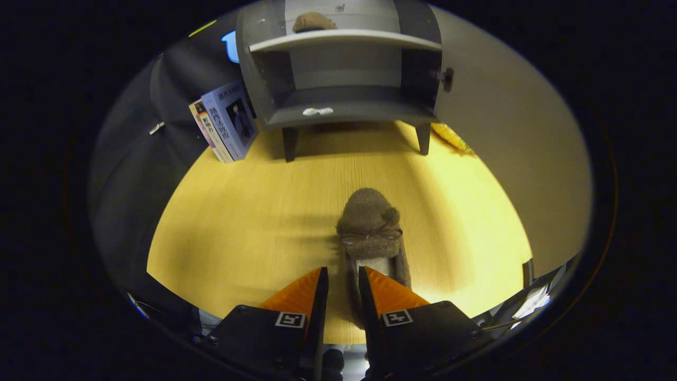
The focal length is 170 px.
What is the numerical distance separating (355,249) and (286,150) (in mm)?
289

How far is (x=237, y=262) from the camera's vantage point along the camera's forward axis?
0.24 m

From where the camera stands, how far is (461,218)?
0.27 metres

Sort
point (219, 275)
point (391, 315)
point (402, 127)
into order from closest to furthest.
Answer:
1. point (391, 315)
2. point (219, 275)
3. point (402, 127)

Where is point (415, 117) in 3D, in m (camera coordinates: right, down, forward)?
(0.137, -0.171, 0.272)

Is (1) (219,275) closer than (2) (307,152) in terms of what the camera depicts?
Yes

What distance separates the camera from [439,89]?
0.738 ft

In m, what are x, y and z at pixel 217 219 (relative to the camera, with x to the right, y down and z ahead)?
(-0.265, 0.053, 0.294)

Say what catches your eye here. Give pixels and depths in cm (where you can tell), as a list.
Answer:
- yellow packet [449, 136]: 38.1 cm
- grey shoe cabinet [344, 113]: 28.0 cm
- yellow table [238, 212]: 30.3 cm
- cabinet door [503, 132]
- brown fuzzy shoe [370, 222]
- small white scrap [314, 111]: 29.4 cm

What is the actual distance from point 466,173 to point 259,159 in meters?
0.52

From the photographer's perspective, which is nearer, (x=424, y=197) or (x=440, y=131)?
(x=424, y=197)

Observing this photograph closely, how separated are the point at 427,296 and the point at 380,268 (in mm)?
95

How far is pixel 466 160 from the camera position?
369 millimetres

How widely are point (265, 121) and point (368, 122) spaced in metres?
0.33

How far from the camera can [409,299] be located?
3.37 inches

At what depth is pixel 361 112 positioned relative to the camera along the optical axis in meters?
0.28

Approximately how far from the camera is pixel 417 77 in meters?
0.30

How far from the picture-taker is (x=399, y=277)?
20.4 centimetres
